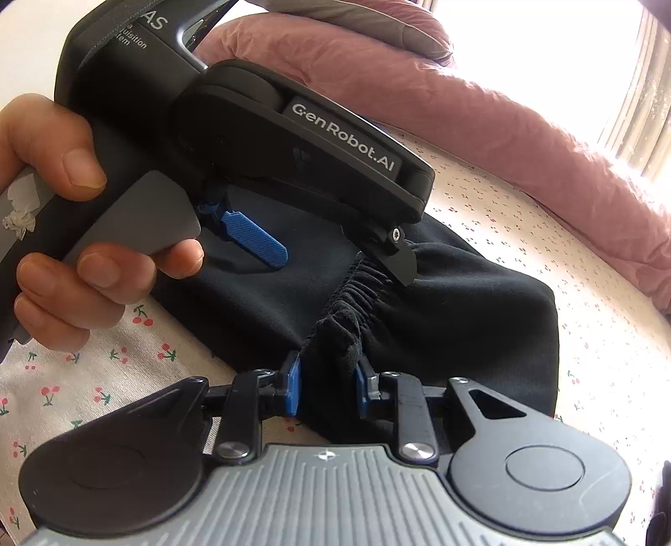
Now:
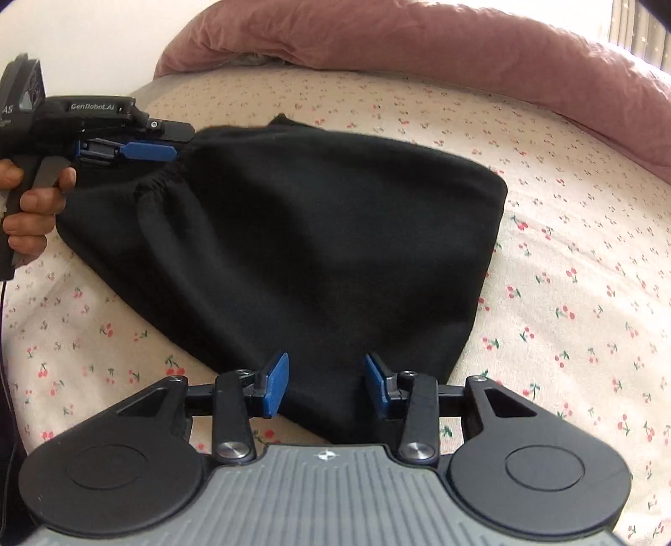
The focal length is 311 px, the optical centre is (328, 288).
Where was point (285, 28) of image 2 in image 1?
[310, 58]
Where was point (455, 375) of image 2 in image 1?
hidden
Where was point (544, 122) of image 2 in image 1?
[517, 201]
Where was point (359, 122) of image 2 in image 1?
hidden
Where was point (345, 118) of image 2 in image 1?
hidden
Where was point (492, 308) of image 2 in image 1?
hidden
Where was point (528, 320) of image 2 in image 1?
hidden
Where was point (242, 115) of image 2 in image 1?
hidden
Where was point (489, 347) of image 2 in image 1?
hidden
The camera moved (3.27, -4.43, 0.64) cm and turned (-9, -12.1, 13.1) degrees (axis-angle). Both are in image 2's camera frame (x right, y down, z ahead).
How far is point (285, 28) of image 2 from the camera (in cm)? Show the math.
Same point in image 1: (310, 58)
Lens distortion: too large to triangulate
Depth ≈ 44.6 cm
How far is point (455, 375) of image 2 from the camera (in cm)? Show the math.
Same point in image 1: hidden, so can't triangulate
Depth ≈ 18.1 cm
